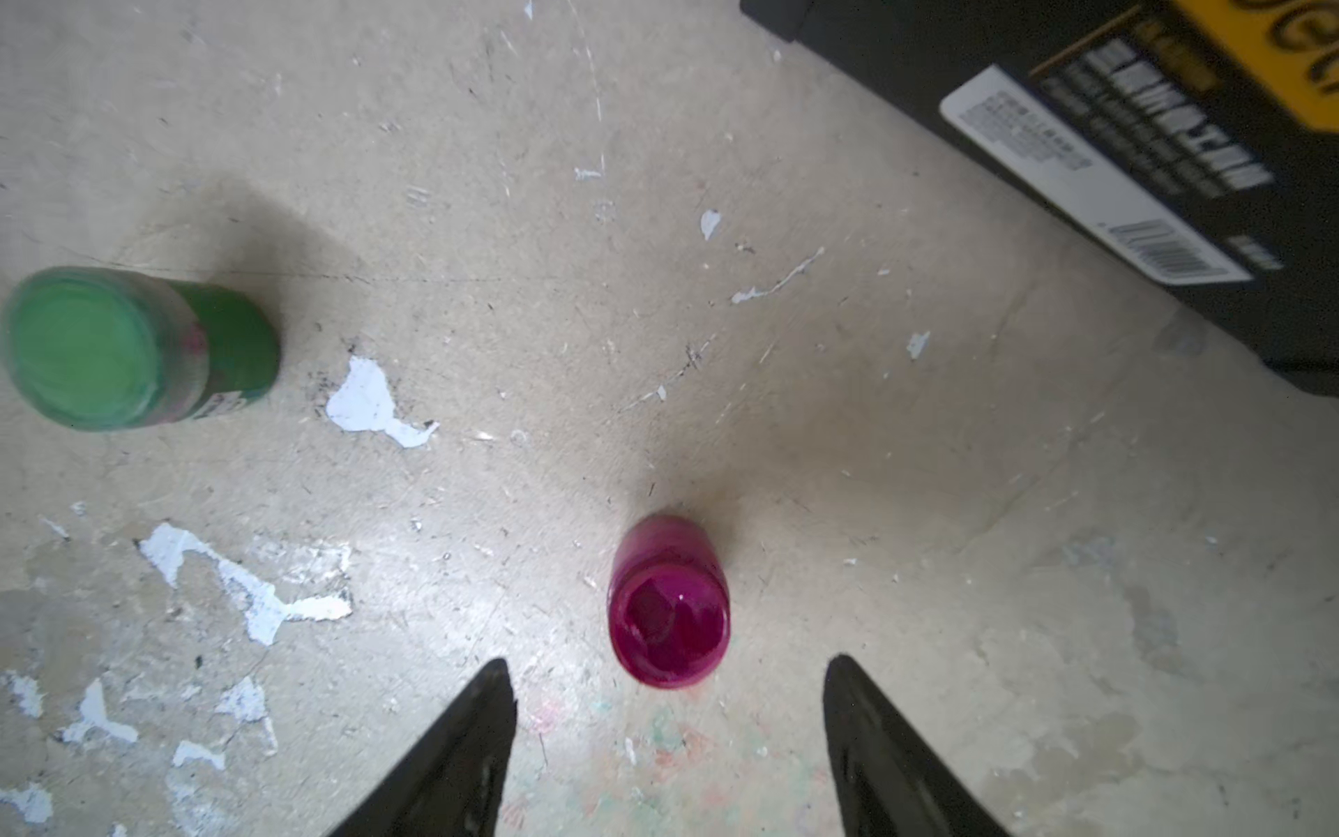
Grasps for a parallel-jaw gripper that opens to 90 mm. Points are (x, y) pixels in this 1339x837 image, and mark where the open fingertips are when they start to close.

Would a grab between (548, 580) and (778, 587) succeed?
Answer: Yes

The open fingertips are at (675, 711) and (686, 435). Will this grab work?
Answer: Yes

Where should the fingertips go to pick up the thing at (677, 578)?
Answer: [[575, 586], [753, 568]]

